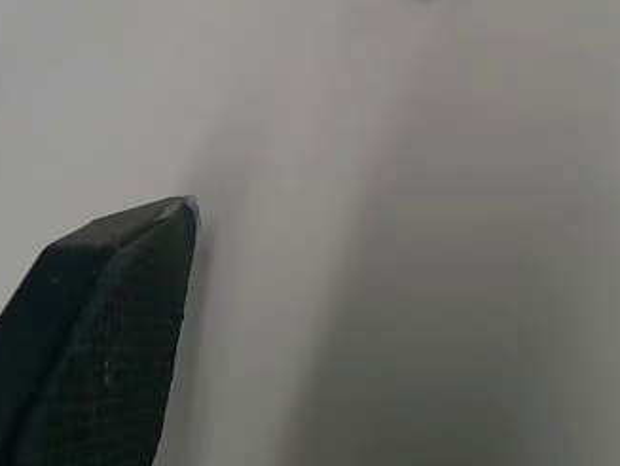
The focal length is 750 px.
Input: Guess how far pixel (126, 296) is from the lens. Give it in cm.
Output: about 8.0 centimetres
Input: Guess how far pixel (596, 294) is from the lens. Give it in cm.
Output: about 10.2 centimetres
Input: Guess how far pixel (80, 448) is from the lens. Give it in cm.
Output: about 7.0 centimetres
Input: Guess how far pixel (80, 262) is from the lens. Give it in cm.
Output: about 7.6 centimetres
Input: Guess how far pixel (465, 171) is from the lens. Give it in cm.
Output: about 11.0 centimetres
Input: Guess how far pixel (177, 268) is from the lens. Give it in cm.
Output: about 9.4 centimetres
